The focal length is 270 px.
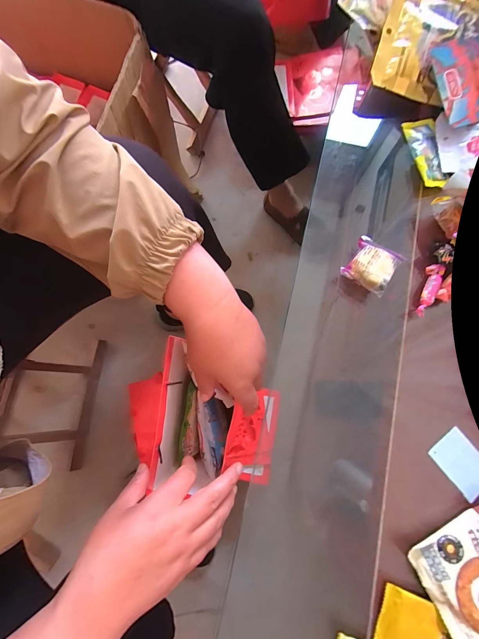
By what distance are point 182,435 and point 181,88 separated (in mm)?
1107

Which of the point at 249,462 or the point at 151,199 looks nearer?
the point at 151,199

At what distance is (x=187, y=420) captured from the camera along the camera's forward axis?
1.358ft

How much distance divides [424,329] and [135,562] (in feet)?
4.67

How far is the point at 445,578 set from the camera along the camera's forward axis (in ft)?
0.78

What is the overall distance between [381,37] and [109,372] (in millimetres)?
827

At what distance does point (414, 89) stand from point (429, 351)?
1188 millimetres

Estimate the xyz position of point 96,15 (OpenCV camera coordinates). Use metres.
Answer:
(-0.251, -0.535, 0.481)

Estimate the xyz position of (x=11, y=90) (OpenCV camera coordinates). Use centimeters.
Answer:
(-16.5, -16.6, 19.8)

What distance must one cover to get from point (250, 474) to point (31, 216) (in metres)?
0.57

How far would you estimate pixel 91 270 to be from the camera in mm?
291

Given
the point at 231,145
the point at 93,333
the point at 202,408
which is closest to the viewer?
the point at 202,408

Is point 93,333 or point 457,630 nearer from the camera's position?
point 457,630

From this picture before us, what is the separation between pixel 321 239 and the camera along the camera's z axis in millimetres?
811

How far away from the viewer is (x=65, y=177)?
0.22m

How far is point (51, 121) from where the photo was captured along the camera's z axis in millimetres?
213

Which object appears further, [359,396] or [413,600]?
[359,396]

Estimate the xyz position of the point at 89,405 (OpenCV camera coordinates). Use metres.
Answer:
(-0.380, 0.216, 0.691)

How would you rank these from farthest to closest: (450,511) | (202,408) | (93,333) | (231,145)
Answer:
1. (231,145)
2. (93,333)
3. (202,408)
4. (450,511)

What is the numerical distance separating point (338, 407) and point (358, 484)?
0.15 m

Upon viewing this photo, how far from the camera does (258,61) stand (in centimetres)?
47.0

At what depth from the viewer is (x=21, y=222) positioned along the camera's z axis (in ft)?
0.78

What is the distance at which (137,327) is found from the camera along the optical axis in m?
0.78
